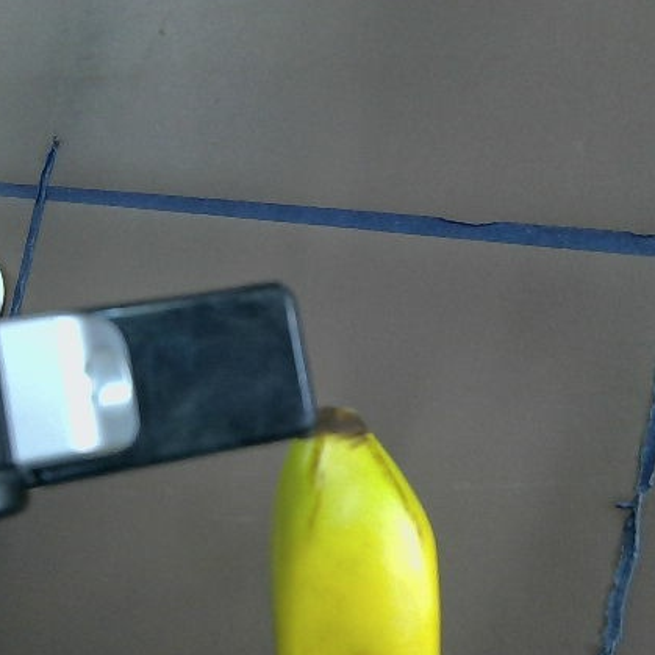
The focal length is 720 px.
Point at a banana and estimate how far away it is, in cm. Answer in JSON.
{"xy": [357, 590], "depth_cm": 11.1}
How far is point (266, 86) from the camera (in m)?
0.417
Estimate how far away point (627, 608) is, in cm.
29.8
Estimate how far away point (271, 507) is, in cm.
38.5
